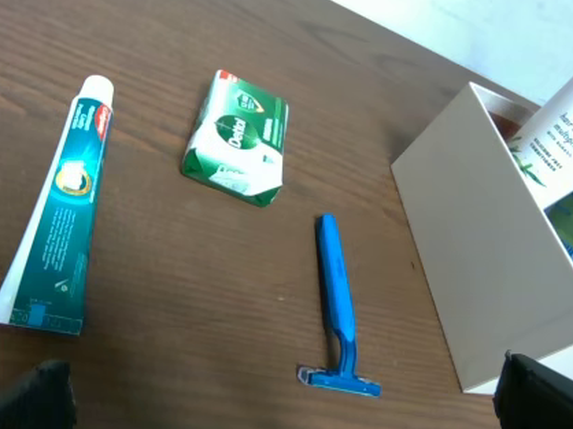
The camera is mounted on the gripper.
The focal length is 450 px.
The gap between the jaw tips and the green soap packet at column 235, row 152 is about 17.8 centimeters.
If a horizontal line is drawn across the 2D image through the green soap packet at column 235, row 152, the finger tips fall below it.
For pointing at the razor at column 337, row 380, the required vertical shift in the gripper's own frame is down.
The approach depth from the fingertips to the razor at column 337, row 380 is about 9.1 centimeters.
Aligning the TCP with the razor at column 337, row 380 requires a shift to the right.
